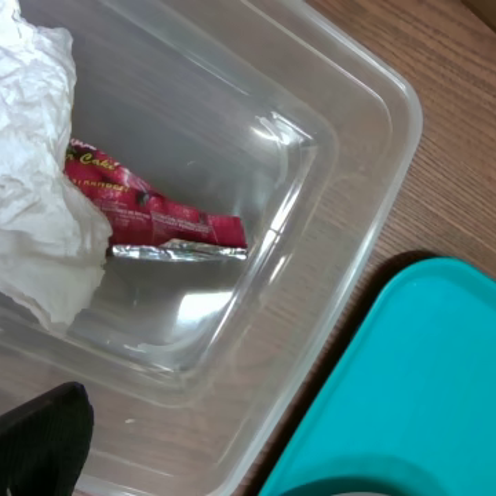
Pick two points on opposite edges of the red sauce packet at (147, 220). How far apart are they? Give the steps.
Real size ~ 3.5 cm
Edge pixels: (130, 257), (161, 194)
Size in the image = sqrt((161 - 130)**2 + (257 - 194)**2) = 70 px
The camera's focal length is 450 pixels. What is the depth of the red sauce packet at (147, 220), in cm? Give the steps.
Depth = focal length * real size / size in the image = 450 * 3.5 / 70 = 22.5 cm
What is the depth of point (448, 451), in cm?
32.5
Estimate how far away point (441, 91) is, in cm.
29.1
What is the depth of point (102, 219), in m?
0.214
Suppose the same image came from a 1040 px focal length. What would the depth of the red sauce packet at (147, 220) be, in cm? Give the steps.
Depth = focal length * real size / size in the image = 1040 * 3.5 / 70 = 52.0 cm
